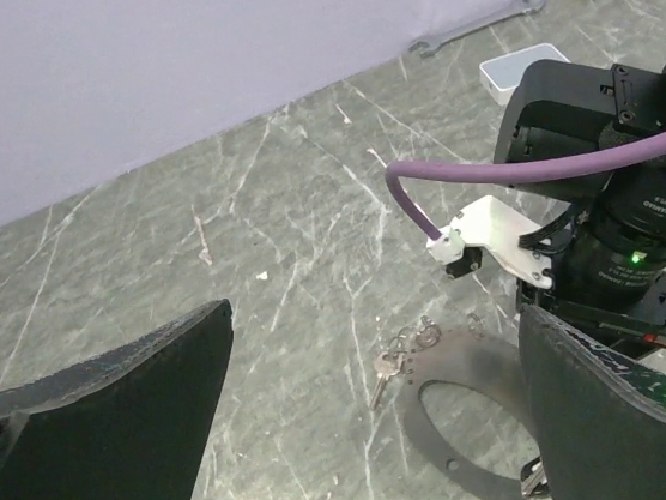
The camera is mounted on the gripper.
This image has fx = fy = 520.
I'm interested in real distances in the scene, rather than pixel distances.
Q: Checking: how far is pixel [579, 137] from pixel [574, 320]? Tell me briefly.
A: approx 12.5 cm
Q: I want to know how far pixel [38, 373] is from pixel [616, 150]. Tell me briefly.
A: Roughly 54.9 cm.
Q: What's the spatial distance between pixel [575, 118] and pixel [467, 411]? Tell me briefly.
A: They're about 25.7 cm apart.
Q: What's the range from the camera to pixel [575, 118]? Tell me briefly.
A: 23.9 cm, roughly.
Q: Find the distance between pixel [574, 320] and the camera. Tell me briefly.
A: 31.2 cm, roughly.
